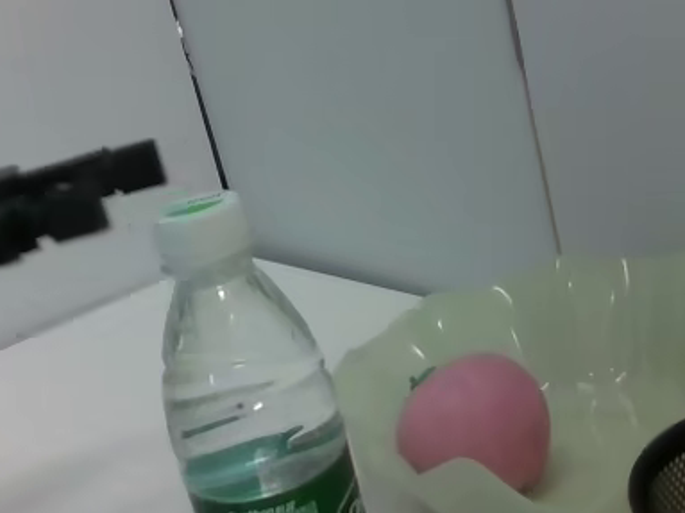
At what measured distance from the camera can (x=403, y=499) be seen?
0.50 metres

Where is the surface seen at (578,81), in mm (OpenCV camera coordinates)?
(119, -89, 548)

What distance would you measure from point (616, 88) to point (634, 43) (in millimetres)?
27

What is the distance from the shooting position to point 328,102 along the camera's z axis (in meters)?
0.75

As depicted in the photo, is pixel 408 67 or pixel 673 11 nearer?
pixel 673 11

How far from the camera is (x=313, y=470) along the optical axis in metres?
0.37

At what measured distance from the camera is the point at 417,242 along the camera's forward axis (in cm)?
72.1

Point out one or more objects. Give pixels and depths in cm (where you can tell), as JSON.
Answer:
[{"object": "pale green fruit plate", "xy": [659, 340], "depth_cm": 53.1}, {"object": "pink peach", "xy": [474, 419], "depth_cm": 45.2}, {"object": "clear bottle", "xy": [267, 444]}]

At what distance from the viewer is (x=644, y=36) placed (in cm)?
50.4

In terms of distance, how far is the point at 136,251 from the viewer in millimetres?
892

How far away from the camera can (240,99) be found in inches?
33.27

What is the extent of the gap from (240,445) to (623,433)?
0.706 ft

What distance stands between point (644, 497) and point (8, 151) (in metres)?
0.65

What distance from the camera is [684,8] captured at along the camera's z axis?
481 millimetres

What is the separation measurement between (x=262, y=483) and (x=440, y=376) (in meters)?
0.13

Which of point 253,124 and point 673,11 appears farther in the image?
point 253,124

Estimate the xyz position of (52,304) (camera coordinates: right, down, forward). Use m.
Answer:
(-0.230, 0.038, 0.860)

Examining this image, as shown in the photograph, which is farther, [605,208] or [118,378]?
[118,378]
